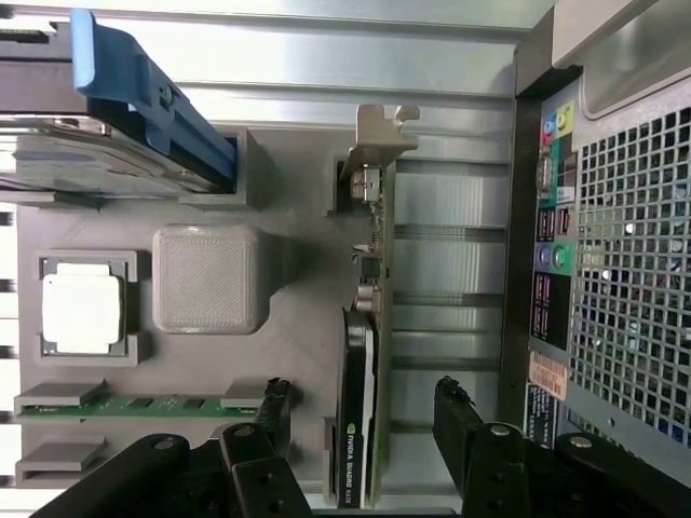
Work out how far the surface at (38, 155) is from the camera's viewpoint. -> Its depth is about 13.0 cm.
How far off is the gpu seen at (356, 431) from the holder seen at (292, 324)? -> It's about 8.9 cm.
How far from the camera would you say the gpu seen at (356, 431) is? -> Looks like 17.7 cm.
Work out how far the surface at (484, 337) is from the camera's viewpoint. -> Roughly 25.9 cm from the viewpoint.
